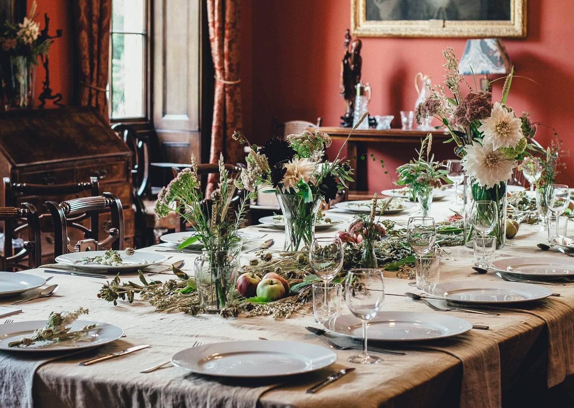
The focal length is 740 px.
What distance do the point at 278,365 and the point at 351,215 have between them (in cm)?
181

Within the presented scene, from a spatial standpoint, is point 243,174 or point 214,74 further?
point 214,74

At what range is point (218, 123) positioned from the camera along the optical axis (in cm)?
627

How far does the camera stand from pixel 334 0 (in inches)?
258

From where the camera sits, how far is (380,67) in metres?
6.43

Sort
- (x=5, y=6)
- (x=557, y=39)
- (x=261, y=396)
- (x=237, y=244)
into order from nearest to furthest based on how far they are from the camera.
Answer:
(x=261, y=396) → (x=237, y=244) → (x=5, y=6) → (x=557, y=39)

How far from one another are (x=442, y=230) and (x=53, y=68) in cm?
344

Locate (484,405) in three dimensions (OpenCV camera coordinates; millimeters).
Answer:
(357, 364, 1342)

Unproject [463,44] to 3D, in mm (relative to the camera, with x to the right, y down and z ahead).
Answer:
(1460, -1324, 6141)

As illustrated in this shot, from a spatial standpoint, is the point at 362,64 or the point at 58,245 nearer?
the point at 58,245

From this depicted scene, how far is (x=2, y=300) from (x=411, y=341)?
0.97 meters

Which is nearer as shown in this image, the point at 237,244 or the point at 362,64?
the point at 237,244

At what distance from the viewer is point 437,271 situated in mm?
1854

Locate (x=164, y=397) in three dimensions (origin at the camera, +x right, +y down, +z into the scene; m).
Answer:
(-0.19, 0.30, 1.14)

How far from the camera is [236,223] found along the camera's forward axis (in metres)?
1.77

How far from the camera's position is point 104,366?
4.06ft

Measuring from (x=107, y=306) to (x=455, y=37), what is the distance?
5.06 metres

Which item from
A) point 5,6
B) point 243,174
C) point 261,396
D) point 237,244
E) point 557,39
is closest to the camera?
point 261,396

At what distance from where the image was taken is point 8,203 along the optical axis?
3158 millimetres

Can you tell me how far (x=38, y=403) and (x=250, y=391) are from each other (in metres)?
0.39

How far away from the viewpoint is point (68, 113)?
189 inches

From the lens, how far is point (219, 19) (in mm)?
6211

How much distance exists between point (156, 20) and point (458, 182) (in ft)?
12.6
